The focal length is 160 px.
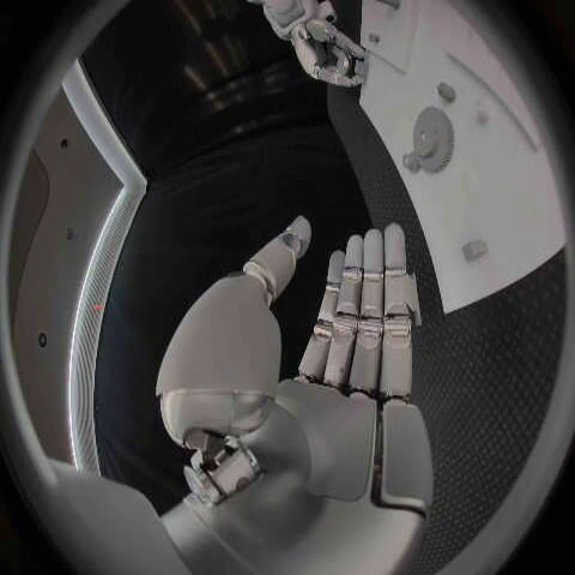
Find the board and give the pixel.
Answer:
[503, 204]

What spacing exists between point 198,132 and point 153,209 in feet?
2.058

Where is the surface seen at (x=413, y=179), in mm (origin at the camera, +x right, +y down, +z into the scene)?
(167, -118, 164)

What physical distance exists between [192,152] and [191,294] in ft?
3.764

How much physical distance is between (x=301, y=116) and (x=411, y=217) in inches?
51.31

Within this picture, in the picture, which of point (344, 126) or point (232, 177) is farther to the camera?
point (232, 177)

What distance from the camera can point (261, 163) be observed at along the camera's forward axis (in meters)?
0.964

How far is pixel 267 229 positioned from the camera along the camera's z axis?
0.785 m

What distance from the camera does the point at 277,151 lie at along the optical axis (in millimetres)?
993

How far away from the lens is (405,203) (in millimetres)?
197

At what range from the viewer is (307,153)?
953mm

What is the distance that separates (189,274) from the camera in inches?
29.45

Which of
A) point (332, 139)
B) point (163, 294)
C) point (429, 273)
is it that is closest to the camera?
point (429, 273)

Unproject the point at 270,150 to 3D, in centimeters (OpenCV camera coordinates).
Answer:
(-14.2, -79.1, 100.8)

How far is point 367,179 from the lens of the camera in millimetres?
325

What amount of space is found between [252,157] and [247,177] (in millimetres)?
192

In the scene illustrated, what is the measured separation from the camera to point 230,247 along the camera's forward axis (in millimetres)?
774

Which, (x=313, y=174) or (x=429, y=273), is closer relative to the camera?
(x=429, y=273)
